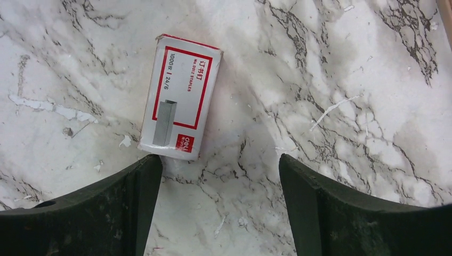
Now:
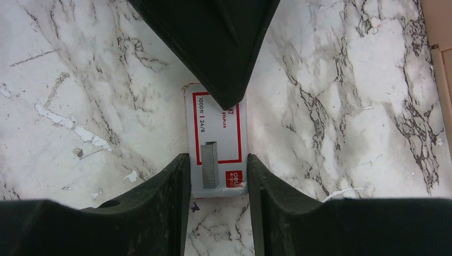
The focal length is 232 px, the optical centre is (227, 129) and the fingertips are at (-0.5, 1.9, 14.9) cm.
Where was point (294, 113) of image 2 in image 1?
[270, 35]
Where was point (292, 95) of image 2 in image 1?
[263, 16]
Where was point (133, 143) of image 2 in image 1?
[116, 109]
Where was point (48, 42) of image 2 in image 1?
out of view
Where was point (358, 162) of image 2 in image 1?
[348, 71]
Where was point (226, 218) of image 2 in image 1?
[228, 158]
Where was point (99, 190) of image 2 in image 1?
[100, 161]
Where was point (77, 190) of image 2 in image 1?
[79, 167]
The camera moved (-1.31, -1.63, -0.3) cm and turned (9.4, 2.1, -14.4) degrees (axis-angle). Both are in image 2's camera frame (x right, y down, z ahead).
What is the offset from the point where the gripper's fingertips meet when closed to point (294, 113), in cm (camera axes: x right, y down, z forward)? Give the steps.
In image 1: (270, 35)
Lens distortion: small
Corrected for the turn = (270, 35) rotated by (-9.4, -2.1, 14.4) degrees = (276, 89)
Disparity in y = 89 − 113 = -24 px
Pixels from centre = 89 − 129 = -40 px
Depth = (focal length × move down − pixels from centre × move ahead) / disparity = (232 × (-1.63) − (-40) × (-0.3)) / (-24) = (-378.16 − 12) / (-24) = -390.16 / (-24) = 16.3 cm
Right of the camera = (x − centre x) × depth / focal length = (294 − 227) × 16.3 / 232 = 4.7 cm
Down from the camera = (y − centre y) × depth / focal length = (113 − 129) × 16.3 / 232 = -1.1 cm
Offset = (right, down, depth) − fingertips = (4.7, -1.1, 16.3) − (-0.5, 1.9, 14.9) = (5.2, -3.0, 1.4) cm
If I closed now, would that point be between the fingertips? no
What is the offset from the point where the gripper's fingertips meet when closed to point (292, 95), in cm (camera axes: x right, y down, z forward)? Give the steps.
In image 1: (263, 16)
Lens distortion: small
Corrected for the turn = (263, 16) rotated by (-9.4, -2.1, 14.4) degrees = (273, 71)
Disparity in y = 71 − 95 = -24 px
Pixels from centre = 71 − 129 = -58 px
Depth = (focal length × move down − pixels from centre × move ahead) / disparity = (232 × (-1.63) − (-58) × (-0.3)) / (-24) = (-378.16 − 17.4) / (-24) = -395.56 / (-24) = 16.5 cm
Right of the camera = (x − centre x) × depth / focal length = (292 − 227) × 16.5 / 232 = 4.6 cm
Down from the camera = (y − centre y) × depth / focal length = (95 − 129) × 16.5 / 232 = -2.4 cm
Offset = (right, down, depth) − fingertips = (4.6, -2.4, 16.5) − (-0.5, 1.9, 14.9) = (5.1, -4.3, 1.6) cm
If I closed now, would that point be between the fingertips? no
